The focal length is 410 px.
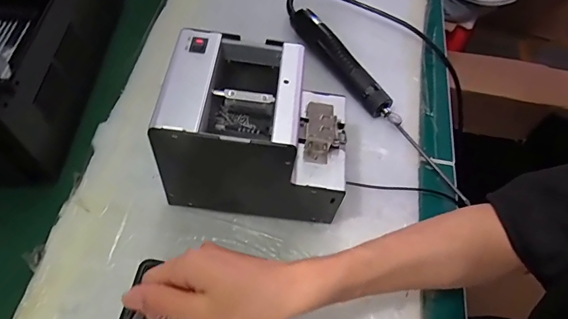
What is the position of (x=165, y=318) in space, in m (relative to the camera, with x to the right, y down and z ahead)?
(-0.081, 0.109, 0.278)

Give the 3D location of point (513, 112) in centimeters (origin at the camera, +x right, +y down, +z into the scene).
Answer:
(59.7, -12.3, 105.7)

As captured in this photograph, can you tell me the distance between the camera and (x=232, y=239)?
436 mm

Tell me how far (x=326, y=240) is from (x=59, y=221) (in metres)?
0.290

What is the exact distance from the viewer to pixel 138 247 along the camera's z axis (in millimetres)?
424

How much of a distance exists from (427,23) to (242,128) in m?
0.390

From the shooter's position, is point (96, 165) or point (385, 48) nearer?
point (96, 165)

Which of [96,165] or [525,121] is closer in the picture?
[96,165]

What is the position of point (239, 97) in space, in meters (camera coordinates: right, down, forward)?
(-0.041, -0.057, 0.377)

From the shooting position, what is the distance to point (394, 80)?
610mm

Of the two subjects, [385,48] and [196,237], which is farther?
[385,48]

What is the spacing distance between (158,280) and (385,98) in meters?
0.359

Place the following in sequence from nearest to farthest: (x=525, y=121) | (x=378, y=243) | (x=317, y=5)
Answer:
(x=378, y=243)
(x=317, y=5)
(x=525, y=121)

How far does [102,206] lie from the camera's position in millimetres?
449

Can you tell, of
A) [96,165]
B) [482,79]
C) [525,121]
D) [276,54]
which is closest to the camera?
[276,54]

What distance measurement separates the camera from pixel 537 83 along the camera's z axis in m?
1.202

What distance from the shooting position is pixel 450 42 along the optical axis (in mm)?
1230

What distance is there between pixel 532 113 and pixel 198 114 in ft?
3.316

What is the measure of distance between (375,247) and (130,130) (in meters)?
0.331

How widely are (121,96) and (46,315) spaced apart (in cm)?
27.6

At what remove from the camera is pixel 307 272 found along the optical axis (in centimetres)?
29.2

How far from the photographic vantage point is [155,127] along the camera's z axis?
332 mm

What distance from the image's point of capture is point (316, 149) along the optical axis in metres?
0.415
